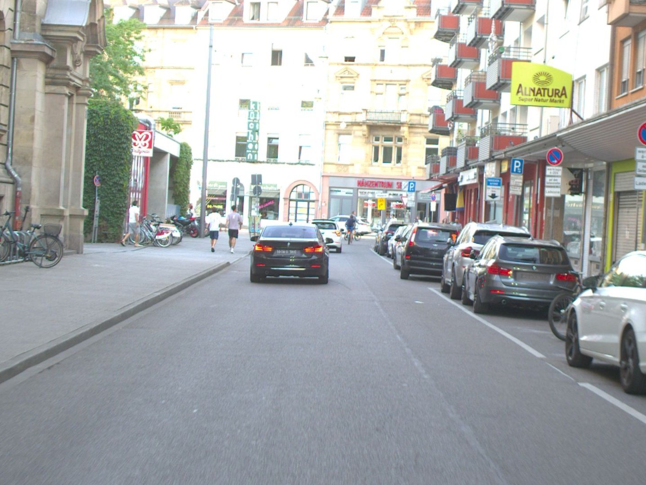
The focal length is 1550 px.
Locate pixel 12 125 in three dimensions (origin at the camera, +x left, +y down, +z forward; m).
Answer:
(7.20, -2.70, 35.91)

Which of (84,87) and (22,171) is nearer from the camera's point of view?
(22,171)

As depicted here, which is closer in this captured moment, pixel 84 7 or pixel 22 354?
pixel 22 354

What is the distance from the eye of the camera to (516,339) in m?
20.9

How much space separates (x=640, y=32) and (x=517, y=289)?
618 inches

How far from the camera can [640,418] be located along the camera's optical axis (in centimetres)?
1277

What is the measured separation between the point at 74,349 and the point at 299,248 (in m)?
18.2

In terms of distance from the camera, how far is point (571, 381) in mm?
15717

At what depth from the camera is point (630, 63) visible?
41572 millimetres

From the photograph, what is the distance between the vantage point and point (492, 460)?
997 cm

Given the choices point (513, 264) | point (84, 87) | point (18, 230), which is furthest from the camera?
point (84, 87)

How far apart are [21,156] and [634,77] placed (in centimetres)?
1614

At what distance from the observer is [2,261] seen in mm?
31547

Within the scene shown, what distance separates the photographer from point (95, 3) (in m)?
39.6

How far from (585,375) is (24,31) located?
2405 centimetres

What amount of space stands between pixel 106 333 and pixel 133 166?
42.1m

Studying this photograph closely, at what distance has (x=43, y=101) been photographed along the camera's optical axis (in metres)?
37.9

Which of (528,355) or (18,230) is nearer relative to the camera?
(528,355)

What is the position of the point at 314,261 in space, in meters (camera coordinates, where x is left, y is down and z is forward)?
(0.19, 0.42, 34.51)

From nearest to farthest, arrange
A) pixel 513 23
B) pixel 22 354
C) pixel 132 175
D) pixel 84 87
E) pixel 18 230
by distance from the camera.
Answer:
pixel 22 354 < pixel 18 230 < pixel 84 87 < pixel 132 175 < pixel 513 23

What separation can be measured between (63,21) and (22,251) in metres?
8.04

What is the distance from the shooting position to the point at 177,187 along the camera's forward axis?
3100 inches

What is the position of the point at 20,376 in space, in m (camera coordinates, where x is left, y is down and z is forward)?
(2.65, 1.17, 13.60)
